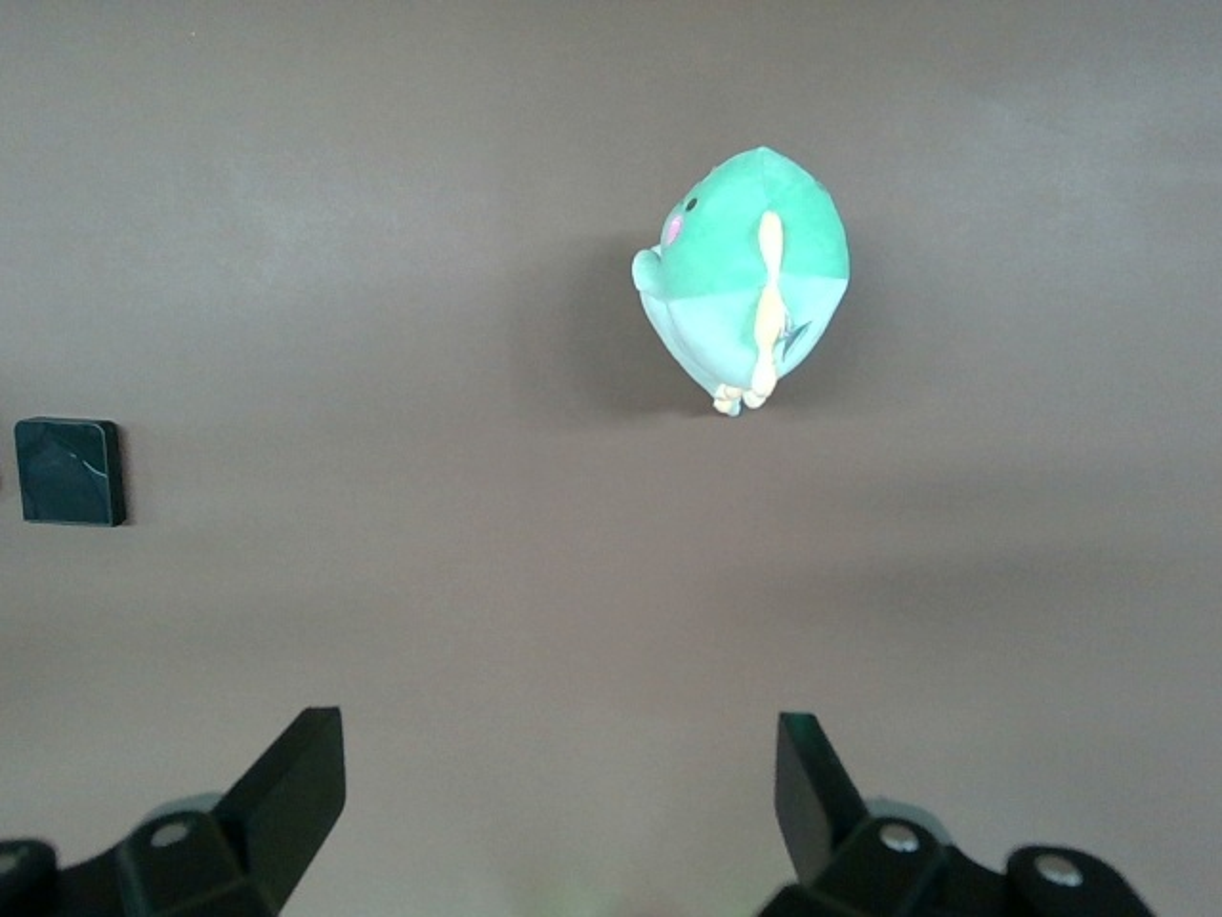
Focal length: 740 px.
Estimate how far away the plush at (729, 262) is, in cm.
41.2
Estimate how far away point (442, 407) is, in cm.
57.4
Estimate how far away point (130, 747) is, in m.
0.63
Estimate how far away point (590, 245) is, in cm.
54.9
